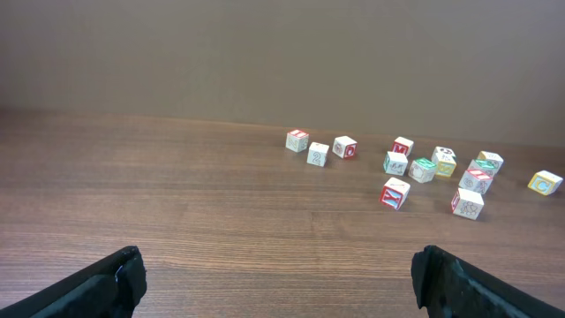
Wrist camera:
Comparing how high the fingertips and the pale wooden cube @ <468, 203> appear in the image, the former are lower.
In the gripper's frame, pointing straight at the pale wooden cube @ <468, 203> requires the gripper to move down.
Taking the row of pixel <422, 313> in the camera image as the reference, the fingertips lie above it.
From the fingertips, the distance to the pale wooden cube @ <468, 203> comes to 40.1 centimeters.
